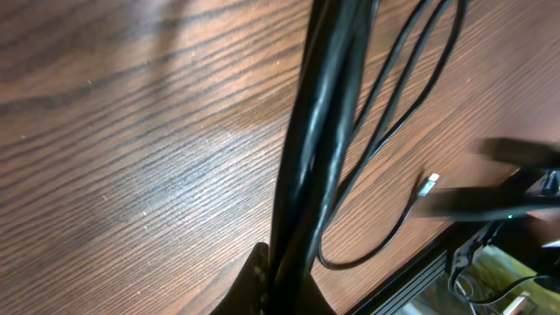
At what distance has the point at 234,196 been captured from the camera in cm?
18.6

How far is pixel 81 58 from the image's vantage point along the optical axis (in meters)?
0.115

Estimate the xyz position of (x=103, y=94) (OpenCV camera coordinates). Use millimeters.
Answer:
(-79, -28, 125)

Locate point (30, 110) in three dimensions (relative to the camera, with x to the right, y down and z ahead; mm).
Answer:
(-102, -19, 115)

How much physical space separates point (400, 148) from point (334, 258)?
0.124 m

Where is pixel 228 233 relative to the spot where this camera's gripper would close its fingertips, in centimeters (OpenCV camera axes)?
(-3.5, 1.9, 10.3)

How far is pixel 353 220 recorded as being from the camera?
0.879ft

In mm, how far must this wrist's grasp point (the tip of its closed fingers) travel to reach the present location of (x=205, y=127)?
88

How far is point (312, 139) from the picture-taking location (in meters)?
0.062

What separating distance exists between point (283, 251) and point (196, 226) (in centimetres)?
12.7

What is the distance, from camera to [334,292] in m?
0.314

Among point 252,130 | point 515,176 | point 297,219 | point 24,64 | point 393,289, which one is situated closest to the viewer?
point 297,219

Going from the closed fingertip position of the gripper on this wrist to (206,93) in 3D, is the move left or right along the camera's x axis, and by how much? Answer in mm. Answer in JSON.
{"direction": "left", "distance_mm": 37}

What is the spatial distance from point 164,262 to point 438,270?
376mm

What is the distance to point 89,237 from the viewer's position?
5.94 inches

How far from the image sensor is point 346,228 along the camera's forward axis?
0.268m

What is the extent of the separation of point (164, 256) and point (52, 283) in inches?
2.23

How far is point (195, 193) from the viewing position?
0.171m

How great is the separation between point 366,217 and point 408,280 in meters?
0.155

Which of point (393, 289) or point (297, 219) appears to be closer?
point (297, 219)

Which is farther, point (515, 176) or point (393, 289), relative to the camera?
point (515, 176)

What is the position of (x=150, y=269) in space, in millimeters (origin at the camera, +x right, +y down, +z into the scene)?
(-83, 70, 179)

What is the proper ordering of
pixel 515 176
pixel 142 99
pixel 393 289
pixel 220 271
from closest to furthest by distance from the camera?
1. pixel 142 99
2. pixel 220 271
3. pixel 393 289
4. pixel 515 176

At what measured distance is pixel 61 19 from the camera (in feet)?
0.352

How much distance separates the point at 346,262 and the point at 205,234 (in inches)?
6.81

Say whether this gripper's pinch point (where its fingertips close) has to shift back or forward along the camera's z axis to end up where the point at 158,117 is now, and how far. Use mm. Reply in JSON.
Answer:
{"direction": "forward", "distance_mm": 45}

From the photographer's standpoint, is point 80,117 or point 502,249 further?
point 502,249
